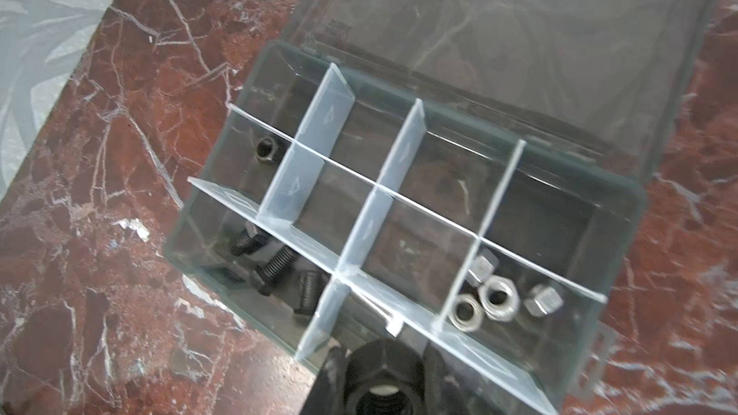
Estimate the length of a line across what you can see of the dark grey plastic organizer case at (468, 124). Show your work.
Physical size ~ 28.2 cm
Edges: (284, 40), (643, 205)
Apparent size = sqrt((643 - 284)**2 + (205 - 40)**2) = 395 px
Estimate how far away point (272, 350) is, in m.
0.269
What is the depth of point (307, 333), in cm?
20.5
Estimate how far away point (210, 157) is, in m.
0.260
